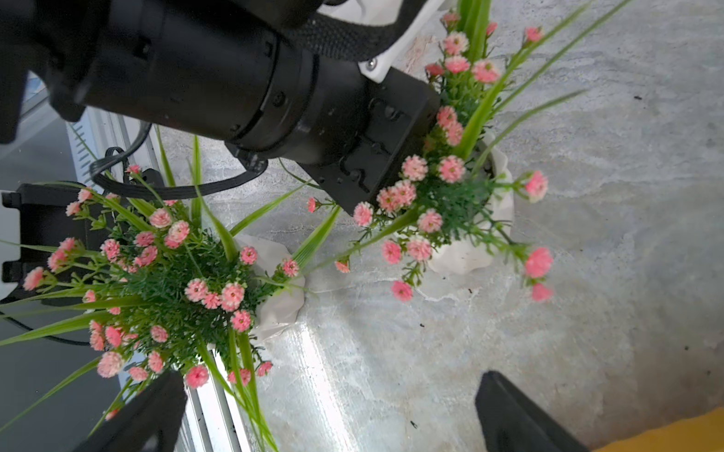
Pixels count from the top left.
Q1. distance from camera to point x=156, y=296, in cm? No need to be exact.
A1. 17 centimetres

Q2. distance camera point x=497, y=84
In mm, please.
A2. 147 millimetres

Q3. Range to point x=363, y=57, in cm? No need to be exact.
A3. 11 centimetres

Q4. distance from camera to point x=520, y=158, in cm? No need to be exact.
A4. 28 centimetres

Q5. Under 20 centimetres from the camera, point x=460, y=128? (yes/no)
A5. yes

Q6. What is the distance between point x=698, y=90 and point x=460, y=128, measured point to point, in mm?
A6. 254 millimetres

